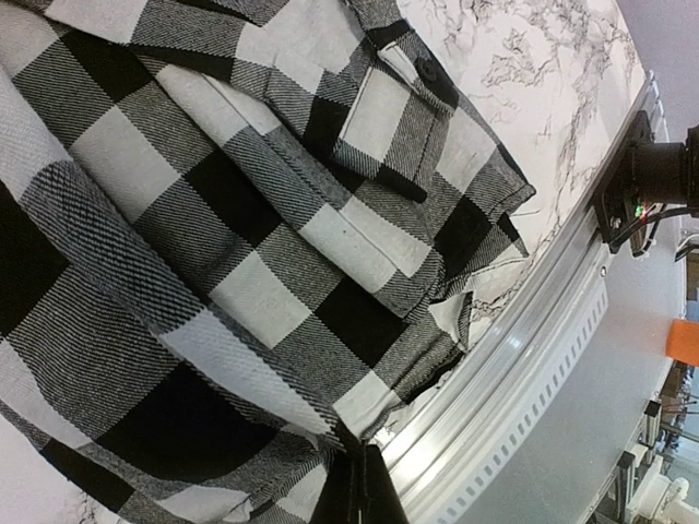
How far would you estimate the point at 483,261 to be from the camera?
6.27 inches

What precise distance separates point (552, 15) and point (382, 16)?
0.650 ft

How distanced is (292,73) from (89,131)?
0.251 ft

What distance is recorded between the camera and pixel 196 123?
11.5 centimetres

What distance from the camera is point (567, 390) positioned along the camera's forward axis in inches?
11.24

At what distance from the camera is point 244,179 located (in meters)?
0.128

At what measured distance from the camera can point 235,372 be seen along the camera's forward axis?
0.314ft

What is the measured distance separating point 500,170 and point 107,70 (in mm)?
171

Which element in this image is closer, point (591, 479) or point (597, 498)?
point (591, 479)

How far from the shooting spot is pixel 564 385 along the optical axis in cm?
28.0

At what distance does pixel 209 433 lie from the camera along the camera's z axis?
0.382 feet

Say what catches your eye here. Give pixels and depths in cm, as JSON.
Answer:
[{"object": "rail", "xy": [513, 360], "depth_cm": 23.4}]

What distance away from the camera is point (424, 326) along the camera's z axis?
0.176 m

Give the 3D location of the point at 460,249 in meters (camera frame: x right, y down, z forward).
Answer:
(0.045, -0.009, 0.155)

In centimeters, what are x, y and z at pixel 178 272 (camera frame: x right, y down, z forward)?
(-6.2, 0.1, 11.9)

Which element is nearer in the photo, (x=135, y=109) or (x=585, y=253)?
(x=135, y=109)

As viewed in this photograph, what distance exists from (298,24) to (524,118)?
0.158m

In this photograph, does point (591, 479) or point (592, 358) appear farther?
point (591, 479)
